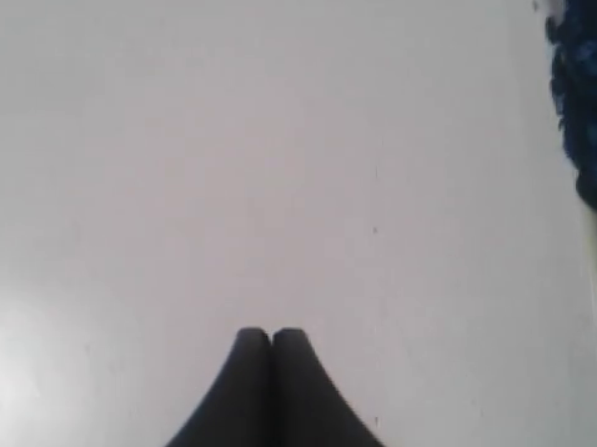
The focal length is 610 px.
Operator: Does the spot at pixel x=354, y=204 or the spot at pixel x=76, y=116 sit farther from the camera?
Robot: the spot at pixel x=76, y=116
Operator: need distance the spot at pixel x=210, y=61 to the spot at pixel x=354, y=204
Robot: 15.8 centimetres
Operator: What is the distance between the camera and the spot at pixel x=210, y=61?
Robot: 41.4 centimetres
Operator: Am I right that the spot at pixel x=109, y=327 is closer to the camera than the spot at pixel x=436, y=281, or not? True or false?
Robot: false
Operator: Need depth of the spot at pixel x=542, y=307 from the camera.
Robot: 27.1 centimetres
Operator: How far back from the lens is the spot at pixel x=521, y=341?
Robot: 27.3 centimetres
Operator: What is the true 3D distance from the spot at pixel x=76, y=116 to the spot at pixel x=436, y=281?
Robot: 32.8 centimetres
